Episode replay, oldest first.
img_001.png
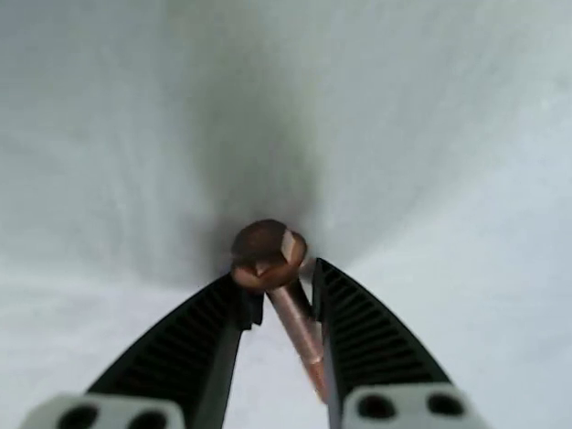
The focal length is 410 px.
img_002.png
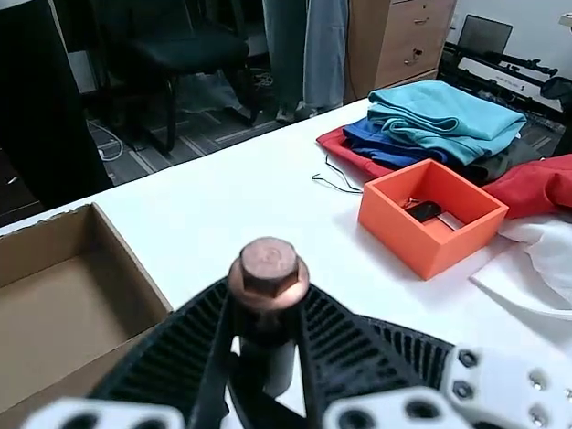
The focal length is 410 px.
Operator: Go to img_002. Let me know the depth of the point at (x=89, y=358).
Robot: around 0.322 m
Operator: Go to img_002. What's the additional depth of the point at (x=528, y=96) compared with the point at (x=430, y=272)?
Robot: around 2.052 m
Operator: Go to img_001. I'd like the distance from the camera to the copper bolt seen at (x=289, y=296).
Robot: around 0.124 m
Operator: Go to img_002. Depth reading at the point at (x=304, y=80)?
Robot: around 1.539 m
